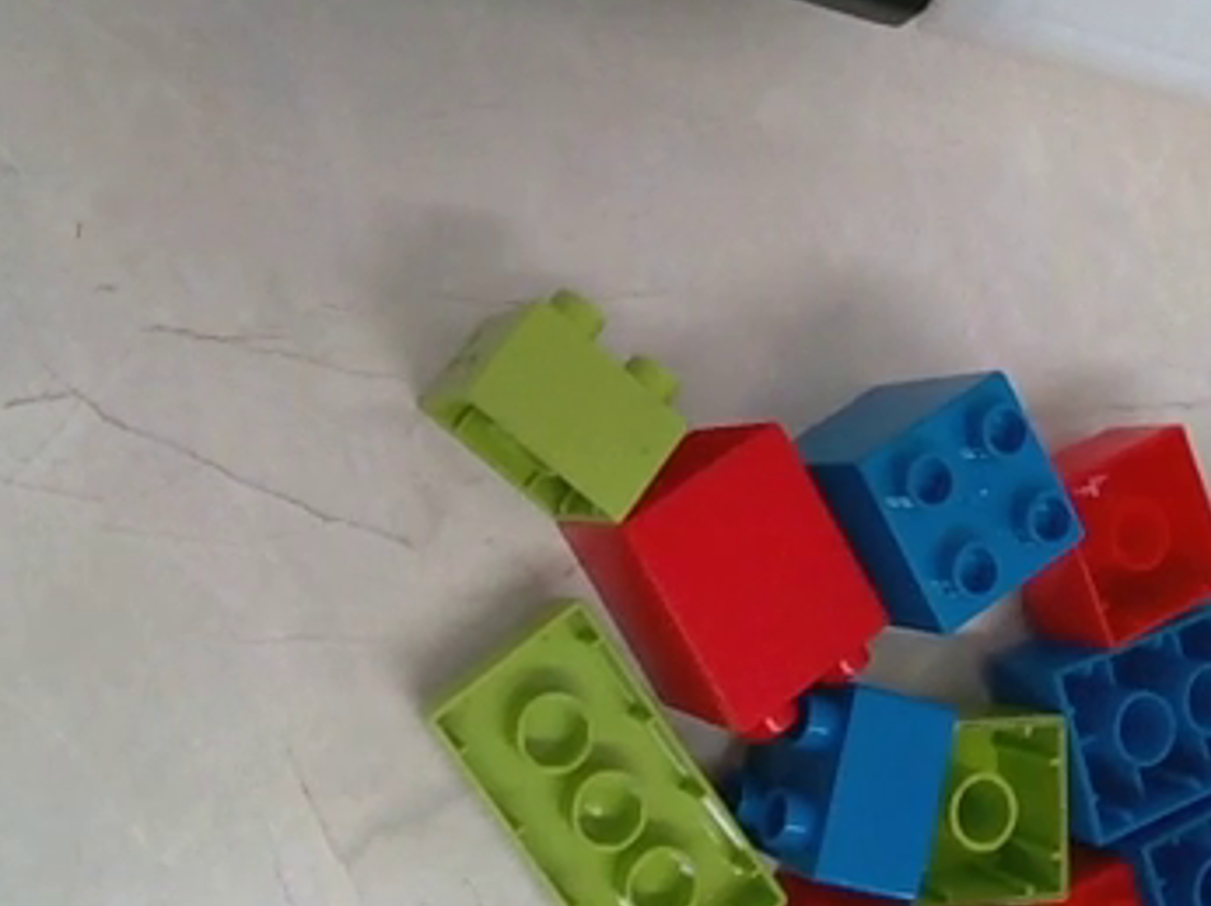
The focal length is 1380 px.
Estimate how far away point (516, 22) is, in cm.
24.3
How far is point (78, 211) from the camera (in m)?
0.22
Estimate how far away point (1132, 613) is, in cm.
24.6
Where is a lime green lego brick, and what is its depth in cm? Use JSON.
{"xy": [1006, 841], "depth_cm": 24.1}
